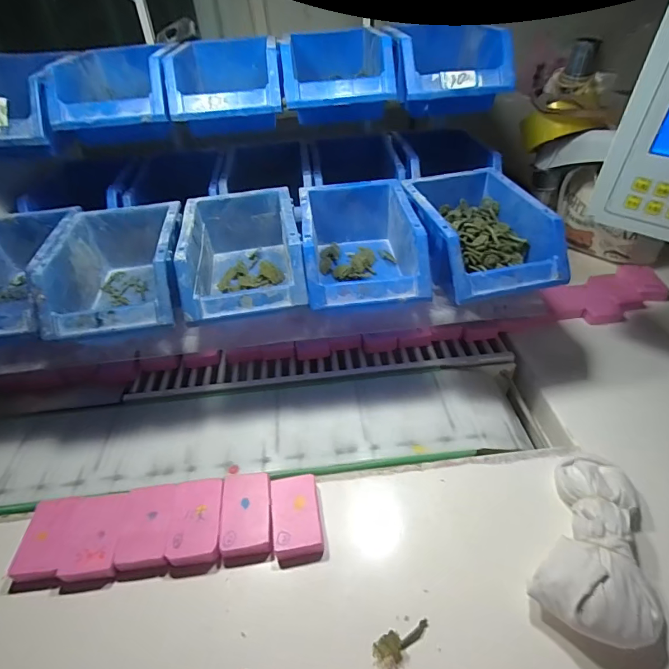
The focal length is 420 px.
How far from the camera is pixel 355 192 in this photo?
20.15 inches

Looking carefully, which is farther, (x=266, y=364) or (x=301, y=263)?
(x=266, y=364)

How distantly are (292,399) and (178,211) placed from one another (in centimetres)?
25.6

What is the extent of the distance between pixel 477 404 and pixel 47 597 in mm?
449

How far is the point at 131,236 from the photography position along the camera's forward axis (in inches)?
20.03

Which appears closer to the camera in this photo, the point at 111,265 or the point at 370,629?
the point at 370,629

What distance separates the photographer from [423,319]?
0.442m

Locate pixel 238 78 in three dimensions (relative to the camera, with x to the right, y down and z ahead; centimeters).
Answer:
(-13.4, -35.7, 58.0)

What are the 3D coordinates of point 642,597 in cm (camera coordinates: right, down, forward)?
(22.3, 19.1, 30.2)

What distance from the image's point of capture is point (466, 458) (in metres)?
0.434

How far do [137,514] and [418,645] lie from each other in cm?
26.5

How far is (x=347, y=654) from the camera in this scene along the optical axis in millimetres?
314

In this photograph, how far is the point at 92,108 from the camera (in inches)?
18.04

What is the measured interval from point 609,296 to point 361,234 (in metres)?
0.367

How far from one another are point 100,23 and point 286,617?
1.103 metres

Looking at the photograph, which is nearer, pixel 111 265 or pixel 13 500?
pixel 13 500

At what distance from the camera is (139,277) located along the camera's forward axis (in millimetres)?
499

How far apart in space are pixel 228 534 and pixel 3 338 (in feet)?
0.951

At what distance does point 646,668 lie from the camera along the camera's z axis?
0.993ft

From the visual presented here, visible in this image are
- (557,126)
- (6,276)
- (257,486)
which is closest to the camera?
(257,486)

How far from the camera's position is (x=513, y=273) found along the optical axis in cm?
41.7

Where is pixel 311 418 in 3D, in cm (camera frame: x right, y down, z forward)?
(-2.6, 9.5, 47.1)

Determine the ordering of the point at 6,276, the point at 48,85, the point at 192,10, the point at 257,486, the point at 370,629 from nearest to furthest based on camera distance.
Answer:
1. the point at 370,629
2. the point at 257,486
3. the point at 48,85
4. the point at 6,276
5. the point at 192,10
